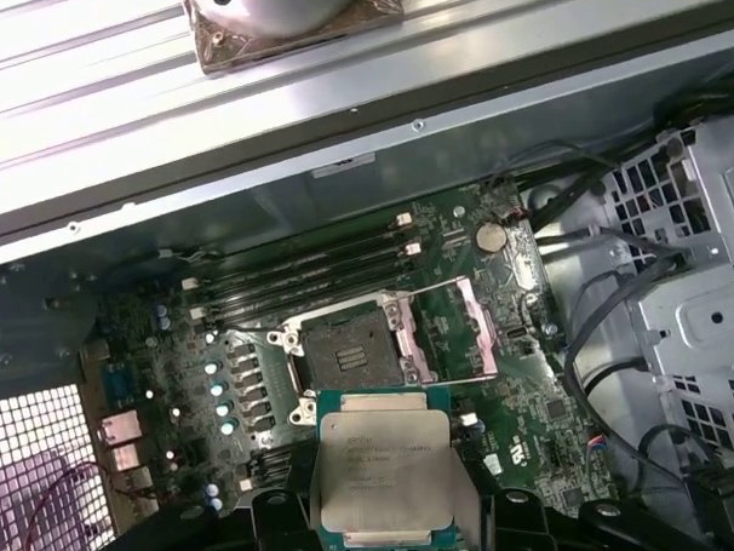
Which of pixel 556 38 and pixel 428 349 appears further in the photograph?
pixel 556 38

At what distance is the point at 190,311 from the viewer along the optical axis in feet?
1.012

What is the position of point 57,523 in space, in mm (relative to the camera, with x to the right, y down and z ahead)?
(-158, 127, 238)

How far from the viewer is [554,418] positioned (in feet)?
1.052

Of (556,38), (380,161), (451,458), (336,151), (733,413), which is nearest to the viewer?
(451,458)

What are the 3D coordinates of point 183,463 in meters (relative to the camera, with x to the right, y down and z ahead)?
(-0.122, 0.125, 0.315)

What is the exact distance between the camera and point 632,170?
1.004ft

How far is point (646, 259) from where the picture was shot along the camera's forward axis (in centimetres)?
32.0

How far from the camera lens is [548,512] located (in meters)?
0.112

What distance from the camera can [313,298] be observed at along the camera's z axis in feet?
1.067

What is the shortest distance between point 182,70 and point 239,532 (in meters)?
0.355

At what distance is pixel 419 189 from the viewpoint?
320mm

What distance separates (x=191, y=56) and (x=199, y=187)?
238mm

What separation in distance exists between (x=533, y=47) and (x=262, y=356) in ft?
0.990

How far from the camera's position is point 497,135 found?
243mm

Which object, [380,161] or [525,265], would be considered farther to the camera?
[525,265]

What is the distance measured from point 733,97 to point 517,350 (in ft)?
0.601

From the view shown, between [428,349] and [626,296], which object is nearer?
[626,296]

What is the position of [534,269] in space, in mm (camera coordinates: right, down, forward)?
(114, -4, 329)

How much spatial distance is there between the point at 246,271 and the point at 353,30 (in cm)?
19.9

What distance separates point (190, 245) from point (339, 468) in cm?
18.8

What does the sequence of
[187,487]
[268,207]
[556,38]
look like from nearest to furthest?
[268,207]
[187,487]
[556,38]

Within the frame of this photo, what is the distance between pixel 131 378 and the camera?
321 mm
